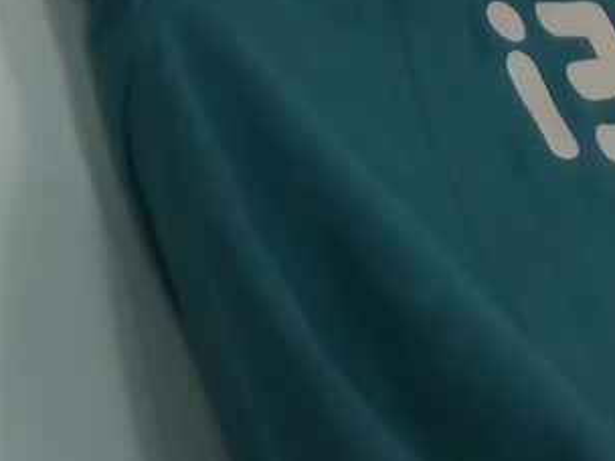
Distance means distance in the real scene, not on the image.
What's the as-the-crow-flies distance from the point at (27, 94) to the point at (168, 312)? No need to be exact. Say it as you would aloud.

fifty-five millimetres

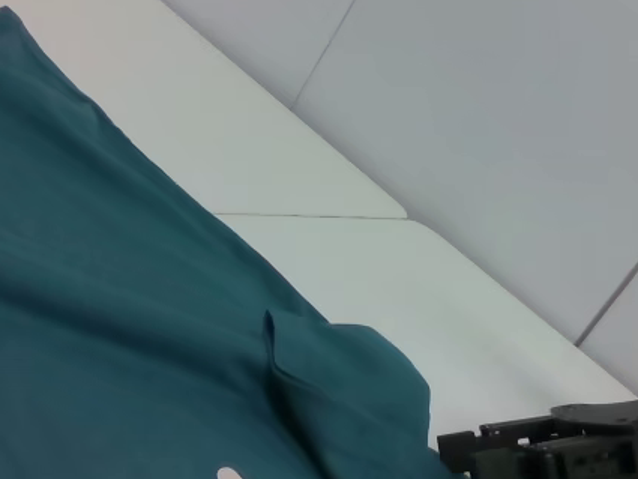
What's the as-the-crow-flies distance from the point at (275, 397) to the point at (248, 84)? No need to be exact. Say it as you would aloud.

five hundred sixty-four millimetres

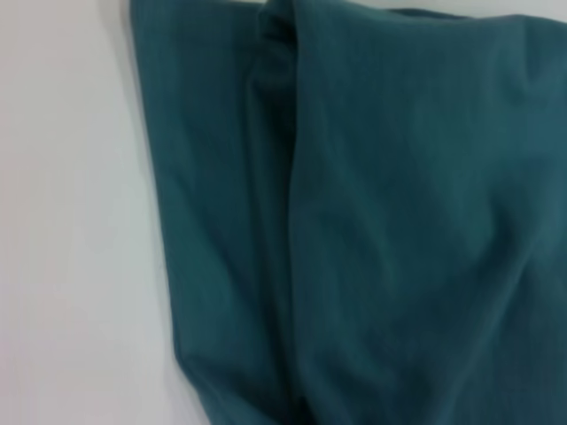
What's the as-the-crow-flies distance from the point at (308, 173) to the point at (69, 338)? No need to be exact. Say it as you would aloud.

one hundred one millimetres

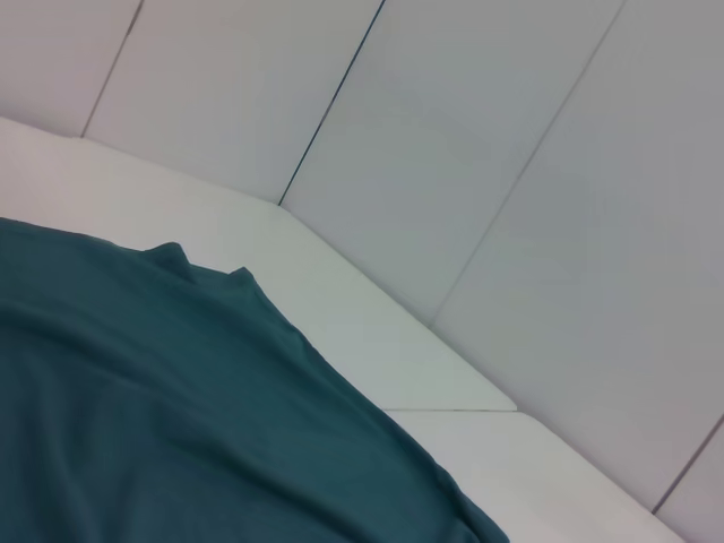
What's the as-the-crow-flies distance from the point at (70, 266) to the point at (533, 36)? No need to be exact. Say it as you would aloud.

seven hundred fourteen millimetres

